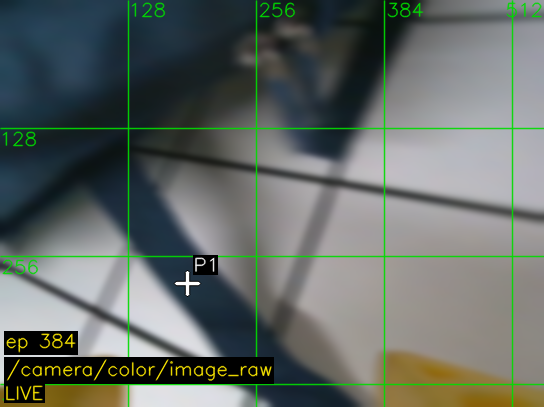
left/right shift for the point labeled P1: 1 in to the left
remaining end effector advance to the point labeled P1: 3 in
